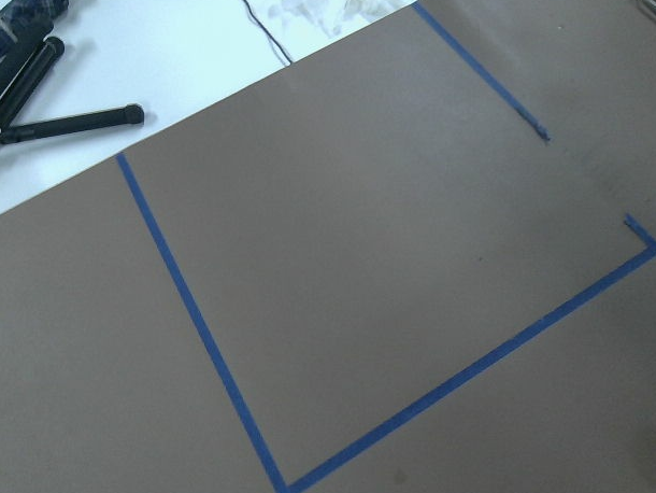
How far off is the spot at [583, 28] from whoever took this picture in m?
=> 0.592 metres
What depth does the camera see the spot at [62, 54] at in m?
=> 0.780 metres
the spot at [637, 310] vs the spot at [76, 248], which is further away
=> the spot at [76, 248]
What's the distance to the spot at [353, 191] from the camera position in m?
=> 0.522 metres
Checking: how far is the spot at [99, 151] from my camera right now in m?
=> 0.697 metres
